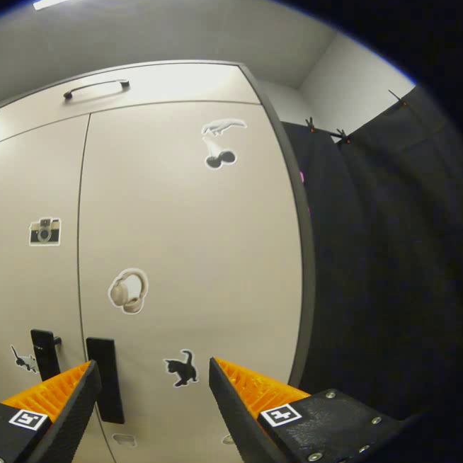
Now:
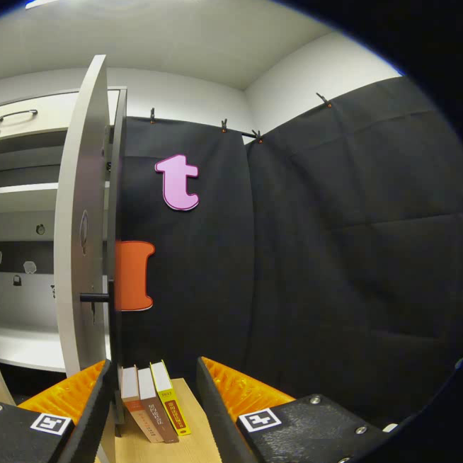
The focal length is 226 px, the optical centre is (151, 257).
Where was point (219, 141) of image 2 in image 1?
[312, 142]
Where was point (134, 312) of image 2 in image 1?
hidden
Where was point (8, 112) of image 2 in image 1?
[78, 85]
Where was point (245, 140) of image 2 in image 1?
[334, 141]
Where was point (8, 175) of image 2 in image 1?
hidden
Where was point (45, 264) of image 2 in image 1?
hidden
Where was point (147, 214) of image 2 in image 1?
hidden
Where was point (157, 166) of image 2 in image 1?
hidden
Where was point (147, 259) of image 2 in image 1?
hidden
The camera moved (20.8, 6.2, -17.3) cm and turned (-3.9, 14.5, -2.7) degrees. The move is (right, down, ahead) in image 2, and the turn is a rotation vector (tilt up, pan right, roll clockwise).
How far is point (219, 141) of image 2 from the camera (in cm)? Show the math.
Match in image 1: (312, 142)
Lens distortion: too large to triangulate
Estimated depth ≈ 96.4 cm
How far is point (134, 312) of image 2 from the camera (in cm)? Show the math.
Match in image 1: hidden, so can't triangulate
Estimated depth ≈ 90.2 cm
